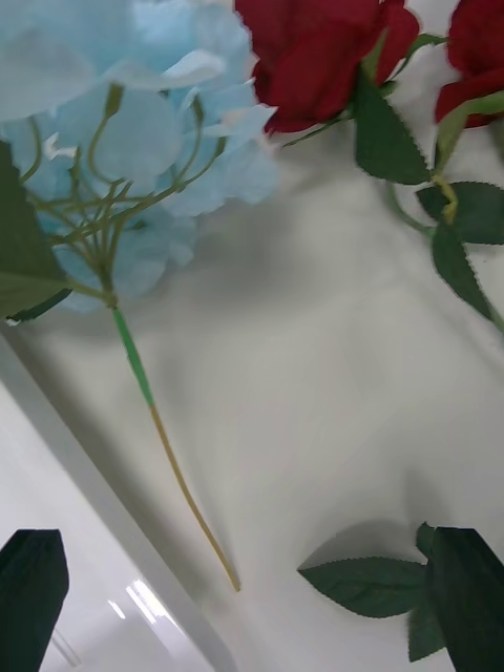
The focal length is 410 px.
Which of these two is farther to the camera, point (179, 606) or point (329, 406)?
point (329, 406)

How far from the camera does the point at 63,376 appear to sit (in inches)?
8.92

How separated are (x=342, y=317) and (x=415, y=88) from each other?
0.14m

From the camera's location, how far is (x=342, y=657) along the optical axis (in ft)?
0.82

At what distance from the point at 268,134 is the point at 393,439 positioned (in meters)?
0.19

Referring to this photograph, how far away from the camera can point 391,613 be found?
0.24 metres

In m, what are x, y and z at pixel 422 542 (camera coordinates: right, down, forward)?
(0.099, 0.119, 0.234)

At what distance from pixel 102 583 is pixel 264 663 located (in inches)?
4.36

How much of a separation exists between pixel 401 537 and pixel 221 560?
0.363ft

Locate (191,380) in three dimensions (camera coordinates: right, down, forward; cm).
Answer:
(-3.3, 2.5, 23.4)

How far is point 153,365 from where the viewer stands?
0.759 ft

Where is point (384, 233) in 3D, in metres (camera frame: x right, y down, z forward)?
(0.080, -0.061, 0.242)

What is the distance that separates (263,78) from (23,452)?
21.8 centimetres

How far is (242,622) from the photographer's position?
0.794ft

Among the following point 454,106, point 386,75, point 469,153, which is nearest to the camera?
point 386,75

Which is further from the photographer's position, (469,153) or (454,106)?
(469,153)

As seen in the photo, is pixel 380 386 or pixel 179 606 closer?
pixel 179 606

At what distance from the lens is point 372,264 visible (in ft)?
0.79

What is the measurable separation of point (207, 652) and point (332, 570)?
8.1 centimetres

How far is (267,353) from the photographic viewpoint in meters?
0.24

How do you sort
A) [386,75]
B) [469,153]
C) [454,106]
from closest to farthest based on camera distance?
[386,75] → [454,106] → [469,153]

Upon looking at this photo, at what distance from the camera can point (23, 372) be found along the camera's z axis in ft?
0.66

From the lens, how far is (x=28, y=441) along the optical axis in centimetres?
18.7
